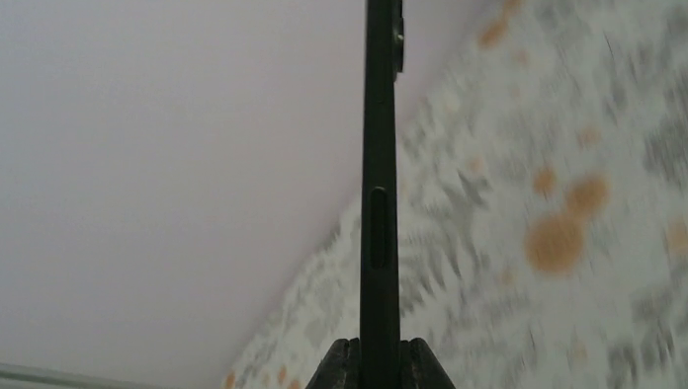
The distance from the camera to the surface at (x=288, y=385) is 49 cm.
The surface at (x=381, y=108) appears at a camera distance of 10 cm.
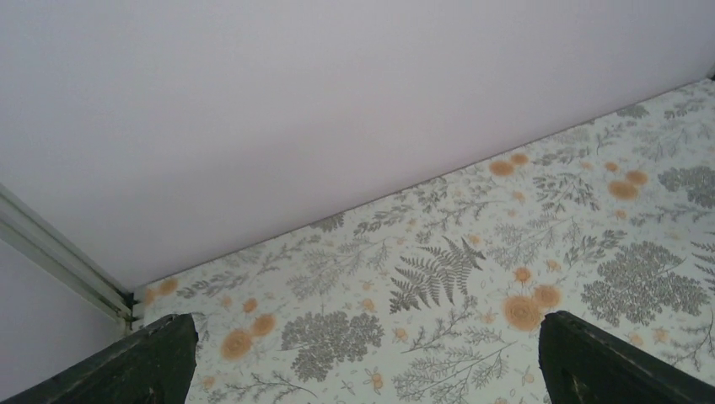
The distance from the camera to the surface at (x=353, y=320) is 47 cm.
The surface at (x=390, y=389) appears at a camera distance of 41 cm.
